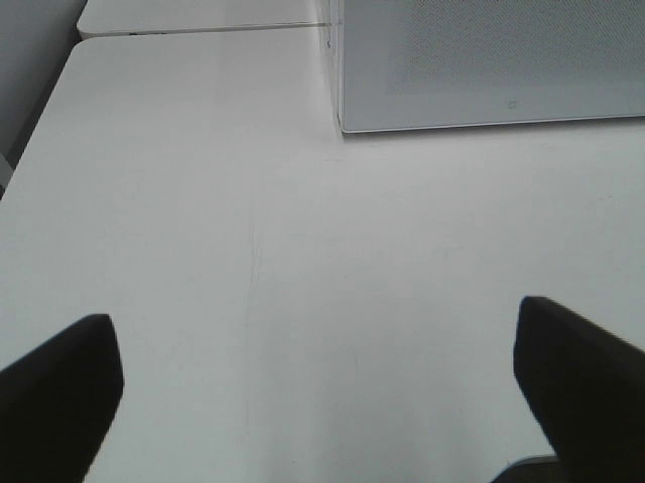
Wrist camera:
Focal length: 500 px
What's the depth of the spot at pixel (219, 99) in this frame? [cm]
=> 59.5 cm.
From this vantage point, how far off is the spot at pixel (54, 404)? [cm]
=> 9.4 cm.
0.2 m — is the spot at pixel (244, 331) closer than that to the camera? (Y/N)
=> N.
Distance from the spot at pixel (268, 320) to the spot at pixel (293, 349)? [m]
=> 0.033 m.
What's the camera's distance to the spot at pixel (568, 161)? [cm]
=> 49.6 cm.
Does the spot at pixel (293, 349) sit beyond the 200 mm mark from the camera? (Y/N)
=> Y.
